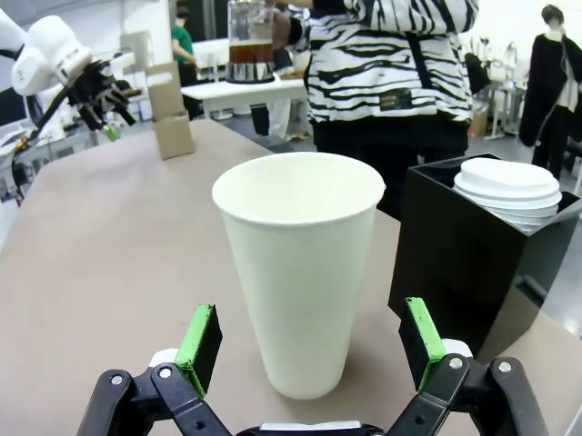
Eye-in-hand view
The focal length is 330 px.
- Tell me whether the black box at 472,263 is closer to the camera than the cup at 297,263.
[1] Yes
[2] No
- [2]
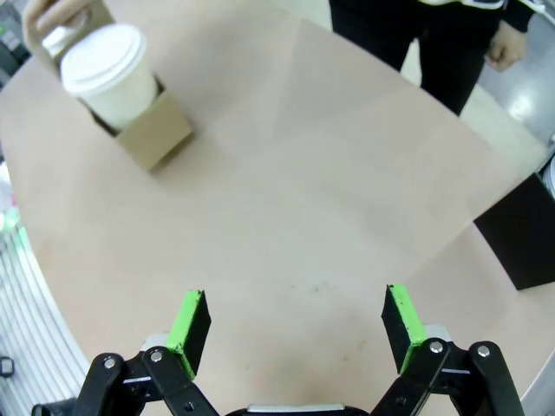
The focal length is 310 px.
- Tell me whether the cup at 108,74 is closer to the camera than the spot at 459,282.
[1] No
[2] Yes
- [2]
